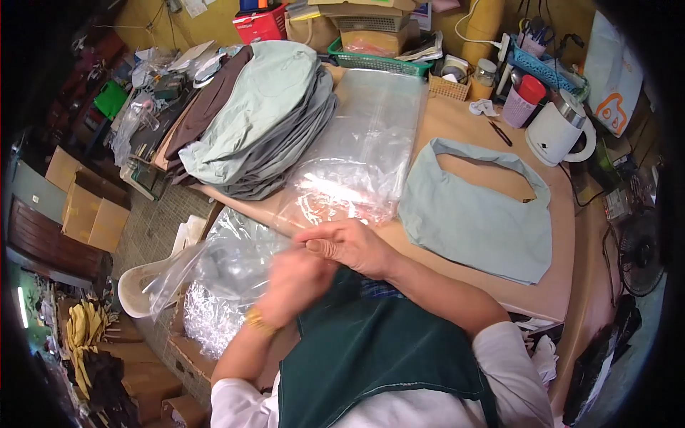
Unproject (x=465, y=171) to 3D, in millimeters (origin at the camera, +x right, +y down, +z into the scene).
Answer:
(312, -114, 470)

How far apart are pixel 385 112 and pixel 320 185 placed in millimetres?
258

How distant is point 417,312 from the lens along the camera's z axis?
0.289 m

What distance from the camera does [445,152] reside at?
464mm

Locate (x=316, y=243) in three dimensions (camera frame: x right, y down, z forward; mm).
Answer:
(-26, 29, 241)

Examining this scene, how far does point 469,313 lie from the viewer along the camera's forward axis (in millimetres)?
259

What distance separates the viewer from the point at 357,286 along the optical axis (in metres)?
0.444

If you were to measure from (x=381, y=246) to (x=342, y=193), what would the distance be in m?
0.221

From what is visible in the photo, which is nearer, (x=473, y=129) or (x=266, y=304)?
(x=266, y=304)

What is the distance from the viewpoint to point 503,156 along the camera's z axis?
403mm

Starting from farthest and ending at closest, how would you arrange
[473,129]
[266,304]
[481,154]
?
[473,129] → [481,154] → [266,304]

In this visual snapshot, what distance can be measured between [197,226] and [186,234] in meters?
0.084

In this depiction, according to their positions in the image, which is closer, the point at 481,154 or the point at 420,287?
the point at 420,287

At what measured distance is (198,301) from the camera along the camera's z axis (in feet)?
1.965

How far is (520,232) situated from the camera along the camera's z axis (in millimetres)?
355

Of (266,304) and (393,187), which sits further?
(393,187)

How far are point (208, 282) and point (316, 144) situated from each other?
0.561 m

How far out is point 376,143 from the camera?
1.586 ft

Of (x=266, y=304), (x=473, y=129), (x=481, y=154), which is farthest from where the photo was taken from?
(x=473, y=129)

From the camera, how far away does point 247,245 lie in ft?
2.184

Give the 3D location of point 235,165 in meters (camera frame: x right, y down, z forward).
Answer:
(-0.198, -0.098, 0.375)

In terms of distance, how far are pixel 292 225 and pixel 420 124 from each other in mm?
402

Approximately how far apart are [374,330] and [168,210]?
80.32 inches
